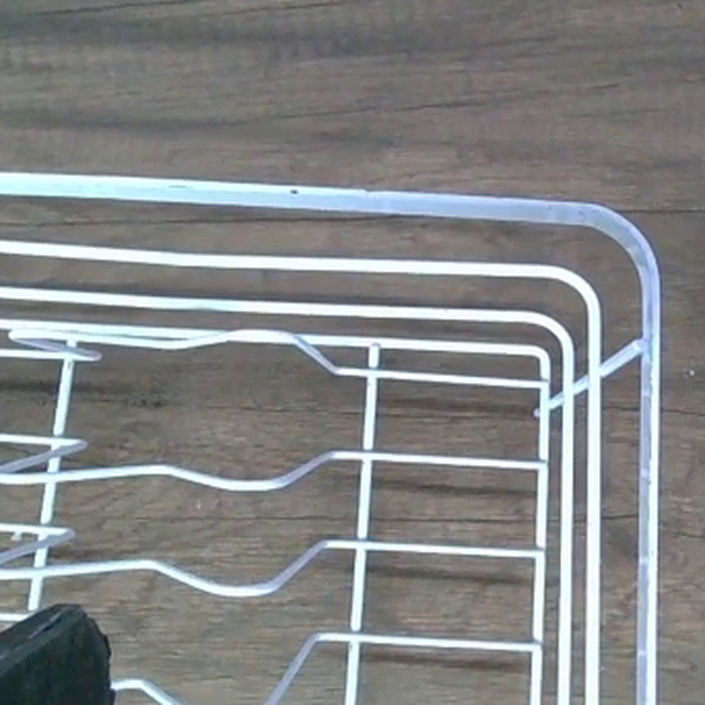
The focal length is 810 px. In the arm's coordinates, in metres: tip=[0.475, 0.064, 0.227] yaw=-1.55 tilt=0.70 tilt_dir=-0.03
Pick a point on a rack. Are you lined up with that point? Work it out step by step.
Rack: pixel (650, 493)
Going straight down, the gripper lands at: (457, 605)
Offset right in the image ≈ 0.044 m
Offset up in the image ≈ 0.029 m
Image right, in the arm's axes = (cos(yaw), sin(yaw)) = (cos(-1.55), sin(-1.55)) = (0.021, -1.000)
Image up, in the arm's axes = (-sin(yaw), cos(yaw)) = (1.000, 0.021)
Move = offset right · image right + offset up · image up = 0.044 · (0.021, -1.000) + 0.029 · (1.000, 0.021) = (0.030, -0.043) m
New position = tip + move = (0.475, 0.064) + (0.030, -0.043) = (0.505, 0.021) m
Length of the move = √(0.030² + (-0.043)²) = 0.052 m
Lined up (within 0.02 m)? 0.052 ≥ 0.02, so no
